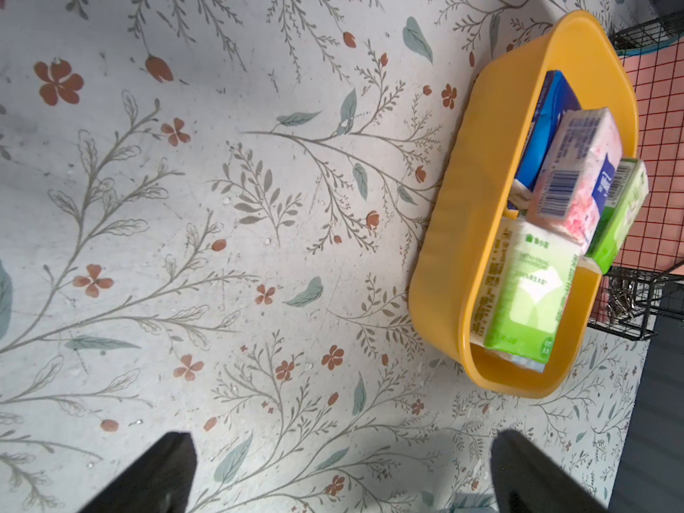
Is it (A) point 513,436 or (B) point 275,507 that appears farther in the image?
(B) point 275,507

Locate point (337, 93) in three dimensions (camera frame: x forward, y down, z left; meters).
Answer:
(0.205, -0.093, 0.003)

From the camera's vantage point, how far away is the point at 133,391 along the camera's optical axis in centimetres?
16.7

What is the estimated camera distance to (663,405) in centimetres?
60.6

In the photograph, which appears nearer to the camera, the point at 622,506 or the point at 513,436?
the point at 513,436

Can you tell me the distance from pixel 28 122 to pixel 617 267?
0.495 metres

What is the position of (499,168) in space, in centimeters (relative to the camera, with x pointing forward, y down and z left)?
(20.6, -5.0, -9.6)

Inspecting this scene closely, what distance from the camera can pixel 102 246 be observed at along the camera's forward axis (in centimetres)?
15.3

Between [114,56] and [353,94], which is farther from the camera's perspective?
[353,94]

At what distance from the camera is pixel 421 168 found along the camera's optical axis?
24.9cm

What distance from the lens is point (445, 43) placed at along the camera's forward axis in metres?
0.246

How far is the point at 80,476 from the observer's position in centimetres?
16.0

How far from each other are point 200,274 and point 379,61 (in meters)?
0.167

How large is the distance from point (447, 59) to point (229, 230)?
0.648 ft

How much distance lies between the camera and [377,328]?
0.249 metres

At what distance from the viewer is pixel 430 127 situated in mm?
249

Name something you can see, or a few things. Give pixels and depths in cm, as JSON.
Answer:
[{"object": "lime green packet", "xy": [522, 297], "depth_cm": 19.0}, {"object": "dark blue packet", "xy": [547, 120], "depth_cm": 21.9}, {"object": "storage box", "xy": [455, 218], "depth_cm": 22.7}, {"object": "barcode", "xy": [571, 178], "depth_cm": 20.5}]

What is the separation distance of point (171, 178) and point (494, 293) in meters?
0.185
